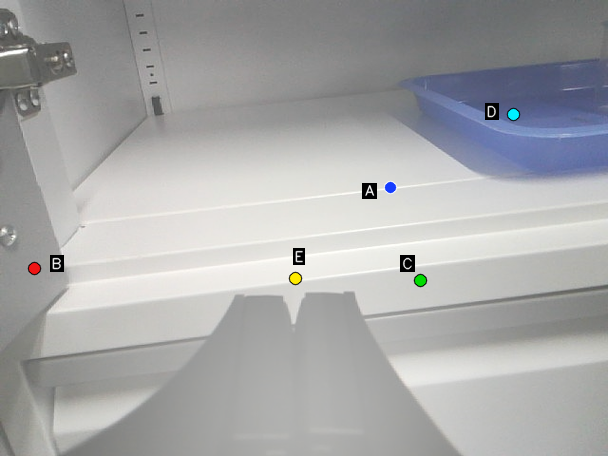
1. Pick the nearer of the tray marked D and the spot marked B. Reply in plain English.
That's the spot marked B.
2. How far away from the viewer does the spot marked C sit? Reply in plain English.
0.226 m from the camera.
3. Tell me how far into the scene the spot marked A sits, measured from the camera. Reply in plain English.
About 0.302 m.
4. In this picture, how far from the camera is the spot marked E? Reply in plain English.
Looks like 0.224 m.
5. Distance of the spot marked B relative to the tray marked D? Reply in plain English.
It comes to 0.421 m.
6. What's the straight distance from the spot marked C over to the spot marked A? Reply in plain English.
That's roughly 0.089 m.
